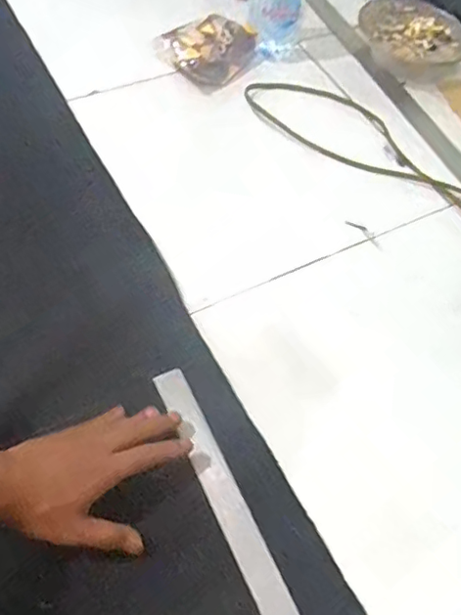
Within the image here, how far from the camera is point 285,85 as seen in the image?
826 millimetres

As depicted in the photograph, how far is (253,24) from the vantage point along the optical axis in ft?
2.707

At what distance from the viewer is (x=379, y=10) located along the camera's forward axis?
2.874 feet

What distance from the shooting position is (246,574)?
1.577ft

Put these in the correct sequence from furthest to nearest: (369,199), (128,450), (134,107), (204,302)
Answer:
(134,107) → (369,199) → (204,302) → (128,450)

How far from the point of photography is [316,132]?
2.576ft

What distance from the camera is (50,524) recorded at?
1.401ft

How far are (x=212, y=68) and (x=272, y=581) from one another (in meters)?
0.682

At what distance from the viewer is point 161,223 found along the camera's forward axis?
2.241ft

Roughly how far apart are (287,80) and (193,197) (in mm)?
270

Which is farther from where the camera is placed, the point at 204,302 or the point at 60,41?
the point at 60,41

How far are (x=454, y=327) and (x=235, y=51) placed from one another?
52.5 cm

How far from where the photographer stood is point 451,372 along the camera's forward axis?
0.609 meters

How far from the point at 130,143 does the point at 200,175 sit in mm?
105

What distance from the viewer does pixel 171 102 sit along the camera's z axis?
2.622ft

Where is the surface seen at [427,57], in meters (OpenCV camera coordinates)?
(0.292, -0.372, 0.820)

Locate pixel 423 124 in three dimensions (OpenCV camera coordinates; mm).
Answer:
(285, -270, 812)

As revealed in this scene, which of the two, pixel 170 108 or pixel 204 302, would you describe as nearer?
pixel 204 302

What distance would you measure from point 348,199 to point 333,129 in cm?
13.3

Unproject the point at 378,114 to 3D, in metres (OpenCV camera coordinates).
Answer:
(0.218, -0.284, 0.815)

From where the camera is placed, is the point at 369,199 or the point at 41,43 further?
the point at 41,43

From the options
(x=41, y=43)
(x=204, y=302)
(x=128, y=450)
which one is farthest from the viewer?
(x=41, y=43)

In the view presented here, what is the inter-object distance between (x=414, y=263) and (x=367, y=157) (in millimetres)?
176
